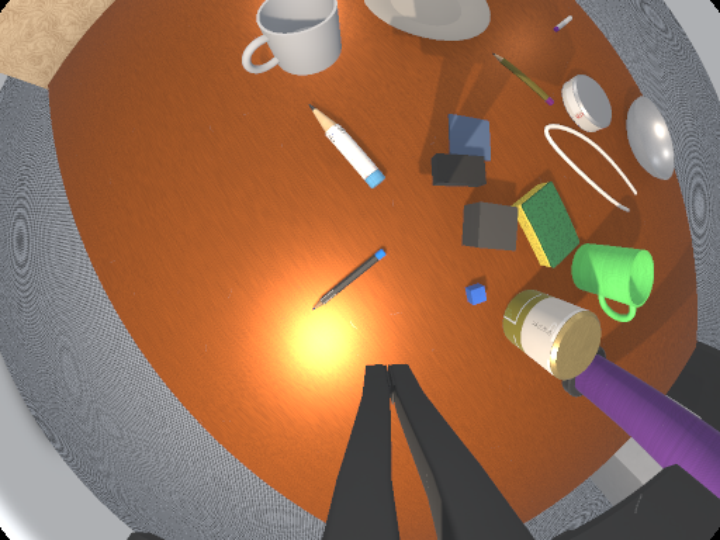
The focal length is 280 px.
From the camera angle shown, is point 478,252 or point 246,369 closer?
point 478,252

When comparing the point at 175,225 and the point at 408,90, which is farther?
the point at 175,225

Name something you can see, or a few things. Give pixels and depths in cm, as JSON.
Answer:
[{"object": "pencil", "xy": [350, 277], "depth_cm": 29.3}, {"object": "block", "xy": [476, 294], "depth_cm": 28.6}, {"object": "sponge", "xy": [546, 224], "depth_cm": 26.3}, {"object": "tile", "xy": [468, 137], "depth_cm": 27.4}, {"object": "can", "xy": [553, 332], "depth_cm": 20.9}, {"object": "marker", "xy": [349, 149], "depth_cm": 26.3}]

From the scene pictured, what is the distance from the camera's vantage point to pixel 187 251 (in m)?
0.296

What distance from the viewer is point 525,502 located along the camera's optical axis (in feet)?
1.229

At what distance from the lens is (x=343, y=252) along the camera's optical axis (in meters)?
0.297

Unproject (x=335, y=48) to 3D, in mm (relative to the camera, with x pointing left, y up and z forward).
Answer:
(28, 250, 240)

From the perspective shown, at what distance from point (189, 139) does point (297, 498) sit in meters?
0.581

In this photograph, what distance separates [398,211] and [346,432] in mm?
294

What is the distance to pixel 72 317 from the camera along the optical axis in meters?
0.964

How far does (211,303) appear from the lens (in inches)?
12.01

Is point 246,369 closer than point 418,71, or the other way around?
point 418,71

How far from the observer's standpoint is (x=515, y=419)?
33.3 centimetres

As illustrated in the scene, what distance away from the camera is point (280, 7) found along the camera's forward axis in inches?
7.85

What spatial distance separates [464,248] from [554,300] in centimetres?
12.0

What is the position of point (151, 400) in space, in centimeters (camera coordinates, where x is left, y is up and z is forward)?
(107.8, -67.2, 102.2)

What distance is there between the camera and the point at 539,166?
0.924ft

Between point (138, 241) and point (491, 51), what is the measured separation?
54.7cm
